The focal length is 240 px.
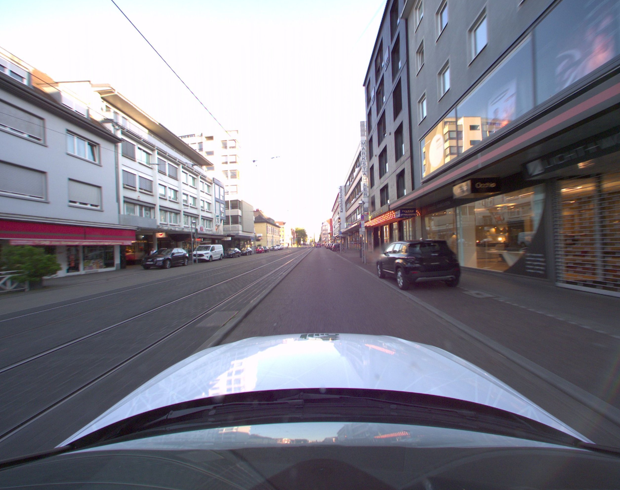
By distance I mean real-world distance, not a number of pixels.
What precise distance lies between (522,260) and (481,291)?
2.36 m

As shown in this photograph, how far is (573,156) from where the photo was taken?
5.28m

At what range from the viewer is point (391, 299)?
6.51 meters

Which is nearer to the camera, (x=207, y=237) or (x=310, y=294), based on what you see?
(x=310, y=294)

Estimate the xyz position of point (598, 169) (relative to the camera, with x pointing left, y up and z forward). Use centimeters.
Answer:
(-730, 189, 586)

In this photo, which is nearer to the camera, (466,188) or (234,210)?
(466,188)

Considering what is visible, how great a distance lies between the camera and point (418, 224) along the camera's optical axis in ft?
50.8

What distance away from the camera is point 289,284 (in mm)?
8992

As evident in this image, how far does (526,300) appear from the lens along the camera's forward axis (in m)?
5.37

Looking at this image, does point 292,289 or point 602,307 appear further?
point 292,289

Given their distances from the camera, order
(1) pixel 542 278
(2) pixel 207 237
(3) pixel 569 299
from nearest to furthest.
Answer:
(3) pixel 569 299, (1) pixel 542 278, (2) pixel 207 237

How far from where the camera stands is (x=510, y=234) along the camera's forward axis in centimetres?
1281

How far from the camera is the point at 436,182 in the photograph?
9.45m

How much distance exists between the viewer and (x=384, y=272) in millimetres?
9541

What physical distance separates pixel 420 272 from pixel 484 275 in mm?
3723

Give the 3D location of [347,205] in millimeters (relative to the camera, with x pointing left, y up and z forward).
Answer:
(-8574, 8880, 54696)

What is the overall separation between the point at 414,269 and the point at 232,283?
21.2 ft

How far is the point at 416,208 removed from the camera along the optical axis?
1467 centimetres

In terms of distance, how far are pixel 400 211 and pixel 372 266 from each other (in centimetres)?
381

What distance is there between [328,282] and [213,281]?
15.8 feet

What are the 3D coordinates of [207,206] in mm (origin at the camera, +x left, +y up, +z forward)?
(16245, 5961, 38027)

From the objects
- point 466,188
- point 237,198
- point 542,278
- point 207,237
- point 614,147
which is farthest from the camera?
point 237,198

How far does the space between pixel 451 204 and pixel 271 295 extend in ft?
32.0
